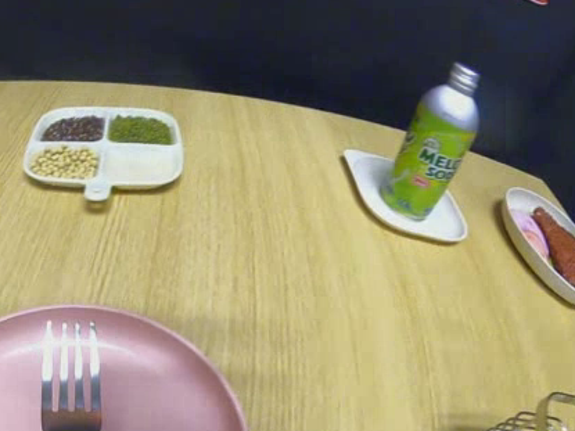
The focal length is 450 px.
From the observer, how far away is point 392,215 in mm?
483

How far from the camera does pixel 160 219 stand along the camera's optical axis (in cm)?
38.7

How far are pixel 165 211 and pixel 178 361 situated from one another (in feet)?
0.601

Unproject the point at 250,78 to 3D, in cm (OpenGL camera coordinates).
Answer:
(-3.9, 24.9, -70.6)

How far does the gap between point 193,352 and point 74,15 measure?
638mm

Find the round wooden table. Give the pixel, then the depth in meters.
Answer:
(284, 258), 0.387 meters

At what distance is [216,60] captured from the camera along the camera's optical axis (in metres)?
0.684

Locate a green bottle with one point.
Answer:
[430, 144]

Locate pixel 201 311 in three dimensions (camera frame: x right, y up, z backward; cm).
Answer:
(-6.0, -7.8, -31.4)

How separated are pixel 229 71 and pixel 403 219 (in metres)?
0.392

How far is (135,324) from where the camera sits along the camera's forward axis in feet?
0.859

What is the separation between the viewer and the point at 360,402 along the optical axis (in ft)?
0.956

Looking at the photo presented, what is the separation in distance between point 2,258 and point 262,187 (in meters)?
0.266

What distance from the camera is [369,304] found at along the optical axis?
1.220 feet

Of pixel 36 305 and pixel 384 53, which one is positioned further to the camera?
pixel 384 53

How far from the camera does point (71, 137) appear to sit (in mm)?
446

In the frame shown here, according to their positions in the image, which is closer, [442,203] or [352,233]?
[352,233]

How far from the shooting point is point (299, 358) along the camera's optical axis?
306mm

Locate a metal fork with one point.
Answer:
[72,398]

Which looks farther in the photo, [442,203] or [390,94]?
[390,94]
